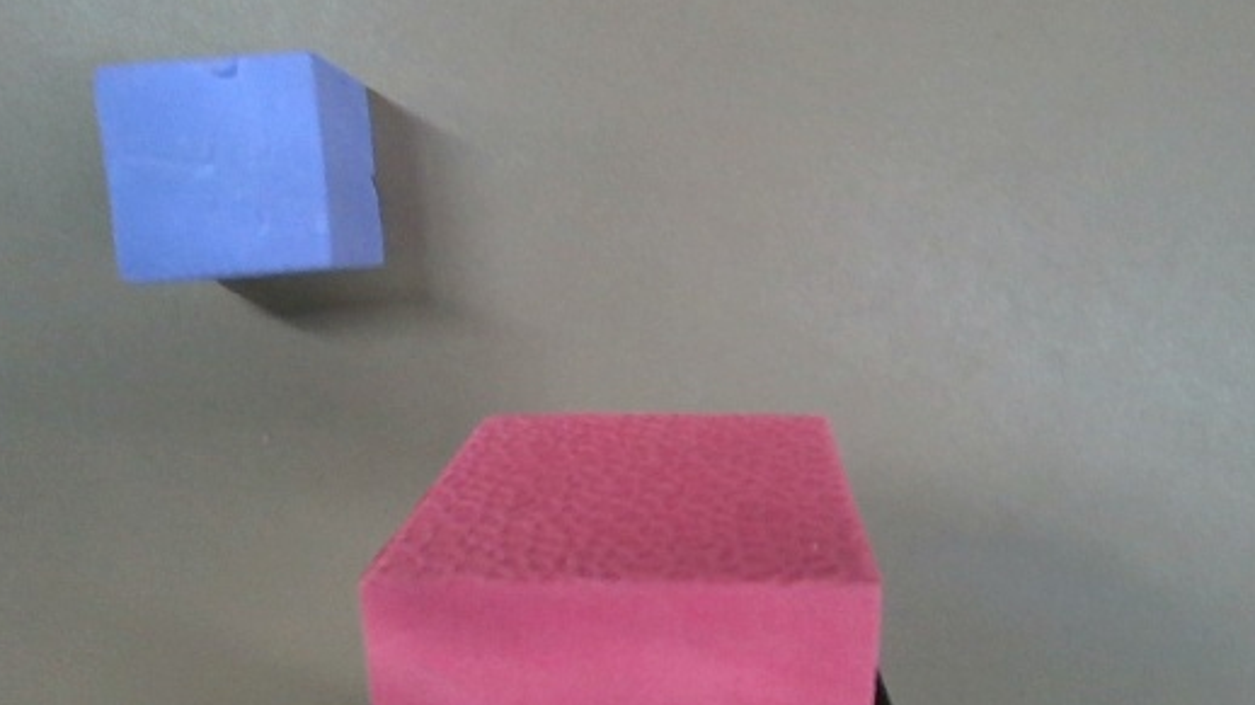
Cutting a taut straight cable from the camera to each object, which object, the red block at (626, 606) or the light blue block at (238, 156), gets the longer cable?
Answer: the light blue block
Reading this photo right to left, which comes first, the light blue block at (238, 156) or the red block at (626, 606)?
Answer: the red block
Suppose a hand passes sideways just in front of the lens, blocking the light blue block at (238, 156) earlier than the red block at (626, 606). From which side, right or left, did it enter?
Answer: left
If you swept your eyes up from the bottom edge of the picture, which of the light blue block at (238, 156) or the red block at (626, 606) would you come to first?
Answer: the red block
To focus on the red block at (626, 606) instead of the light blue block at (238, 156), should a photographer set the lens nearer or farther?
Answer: nearer
